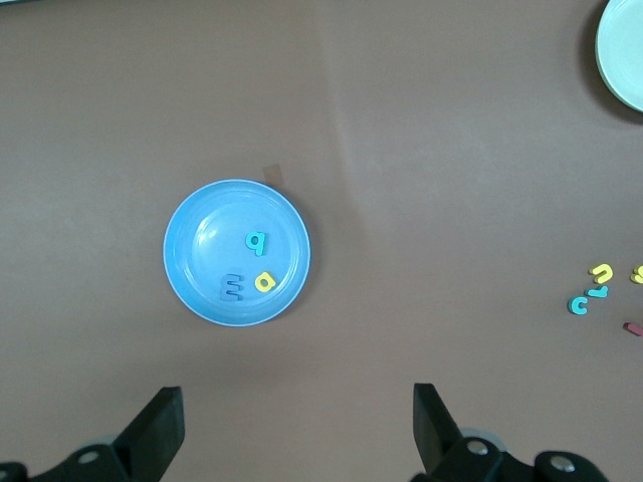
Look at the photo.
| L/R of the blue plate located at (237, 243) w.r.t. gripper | left |
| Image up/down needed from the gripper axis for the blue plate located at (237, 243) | up |
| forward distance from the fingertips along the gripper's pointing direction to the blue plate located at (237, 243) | 38 cm |
